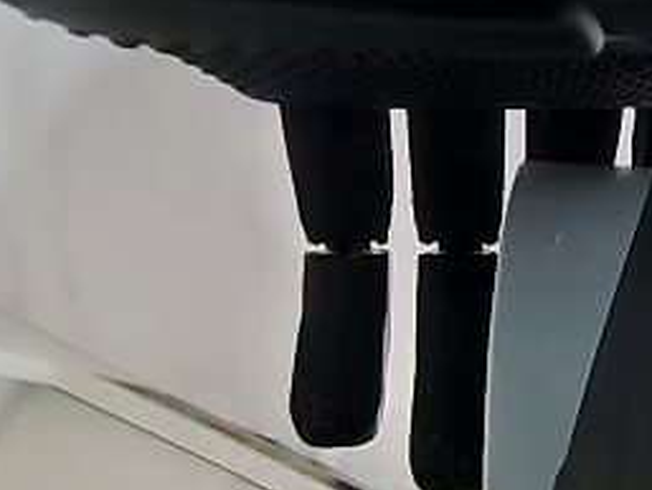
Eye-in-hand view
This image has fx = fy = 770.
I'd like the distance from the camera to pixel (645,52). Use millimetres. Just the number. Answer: 74
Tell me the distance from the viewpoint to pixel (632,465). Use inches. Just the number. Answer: 3.0
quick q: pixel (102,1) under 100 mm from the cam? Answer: yep
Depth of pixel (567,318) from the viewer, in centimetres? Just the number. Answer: 9.8
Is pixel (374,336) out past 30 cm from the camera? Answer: nope
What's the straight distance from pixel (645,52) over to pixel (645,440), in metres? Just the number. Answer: 0.041
